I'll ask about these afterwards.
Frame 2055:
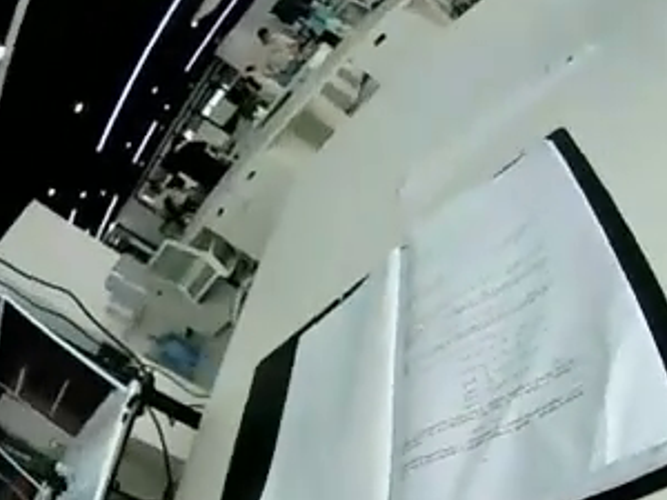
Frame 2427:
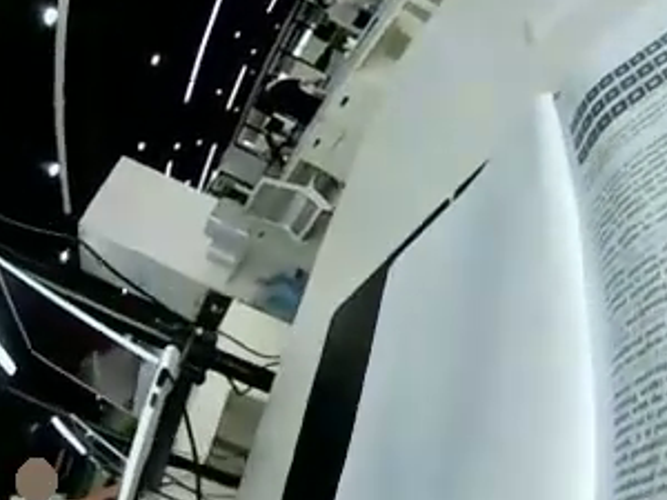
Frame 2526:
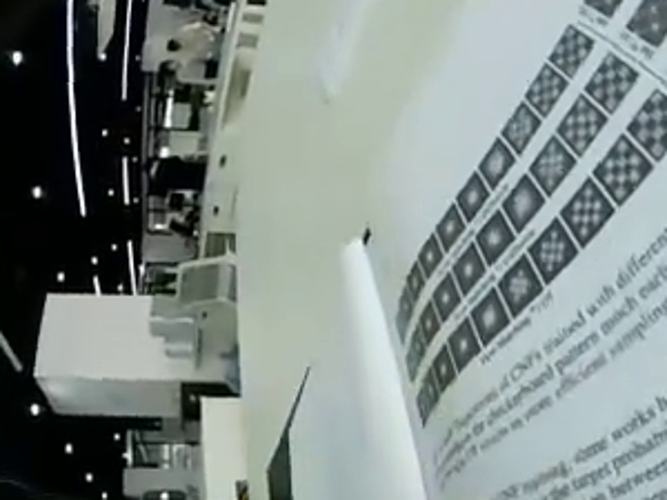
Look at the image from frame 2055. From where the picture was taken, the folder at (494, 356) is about 10.7 in away.
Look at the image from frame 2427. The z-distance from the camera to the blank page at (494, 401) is 6.8 in.
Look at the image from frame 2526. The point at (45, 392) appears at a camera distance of 151.5 in.
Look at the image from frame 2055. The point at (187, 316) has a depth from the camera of 144.7 in.
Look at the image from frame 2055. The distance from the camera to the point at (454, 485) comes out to 9.2 in.
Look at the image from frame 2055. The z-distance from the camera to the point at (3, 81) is 102.2 in.
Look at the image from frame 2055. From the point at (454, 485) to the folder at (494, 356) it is 3.3 in.
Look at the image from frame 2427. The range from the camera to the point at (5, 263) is 18.0 in.
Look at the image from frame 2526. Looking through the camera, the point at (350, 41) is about 9.3 in away.
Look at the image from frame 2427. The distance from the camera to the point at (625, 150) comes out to 6.3 in.
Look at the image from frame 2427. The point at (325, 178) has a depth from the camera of 128.3 in.
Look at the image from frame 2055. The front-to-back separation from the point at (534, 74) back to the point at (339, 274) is 4.1 in.
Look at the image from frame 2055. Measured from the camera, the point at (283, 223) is 41.6 in away.
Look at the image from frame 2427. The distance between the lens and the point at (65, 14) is 95.8 in.
